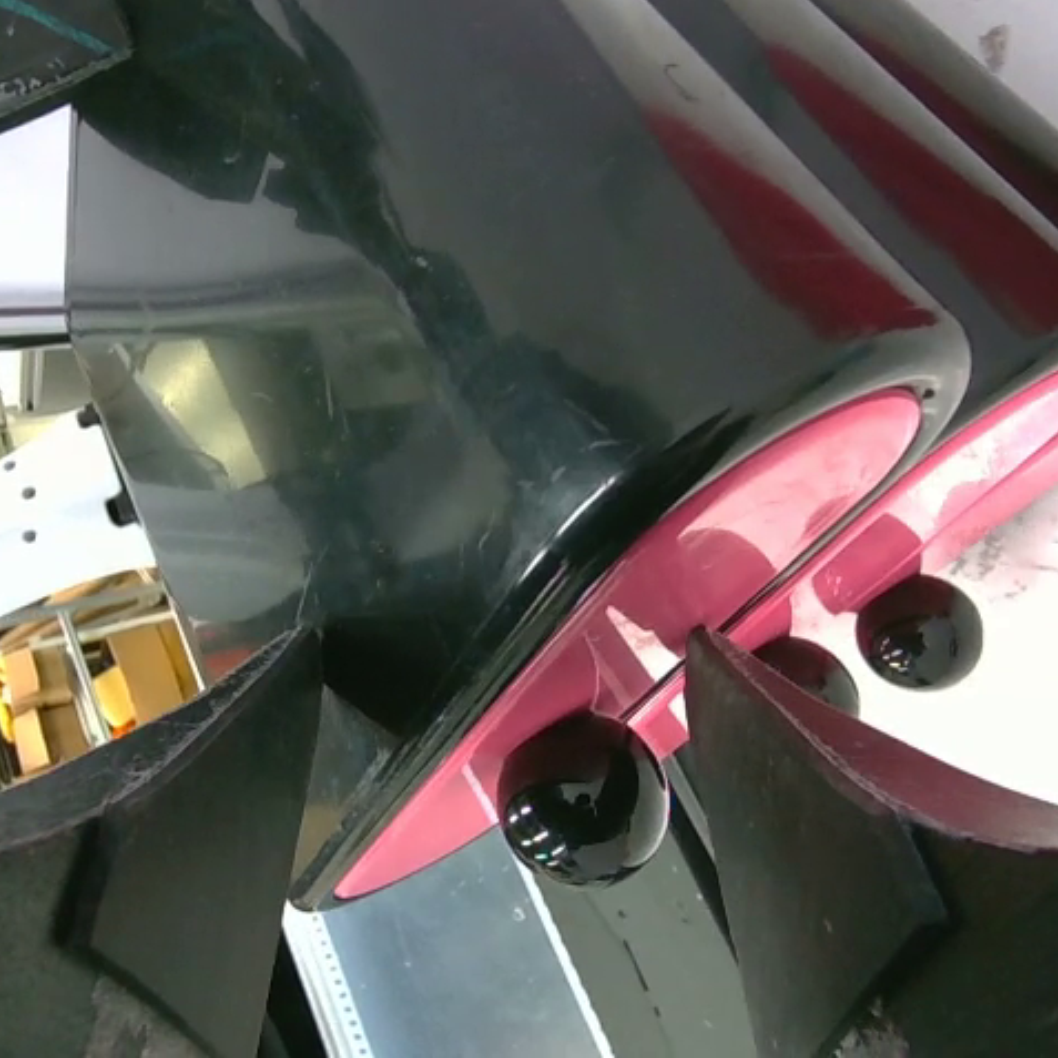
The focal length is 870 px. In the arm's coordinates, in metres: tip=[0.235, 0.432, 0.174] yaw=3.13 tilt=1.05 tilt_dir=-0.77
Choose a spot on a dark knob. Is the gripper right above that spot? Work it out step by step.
Dark knob: at (584, 792)
Going straight down, the gripper lands at: (501, 648)
Gap right in the picture ≈ 0.020 m
Gap up in the picture ≈ -0.018 m
Picture right, in the arm's axes = (cos(yaw), sin(yaw)) = (cos(3.13), sin(3.13)) = (-1.000, 0.012)
Picture up, in the arm's axes = (-sin(yaw), cos(yaw)) = (-0.012, -1.000)
Move = gap right × picture right + gap up × picture up = 0.020 × (-1.000, 0.012) + (-0.018) × (-0.012, -1.000) = (-0.020, 0.018) m
Goal = tip + move = (0.235, 0.432) + (-0.020, 0.018) = (0.215, 0.450) m
Length of the move = √((-0.020)² + 0.018²) = 0.027 m
Lined up (within 0.02 m)? 0.027 ≥ 0.02, so no
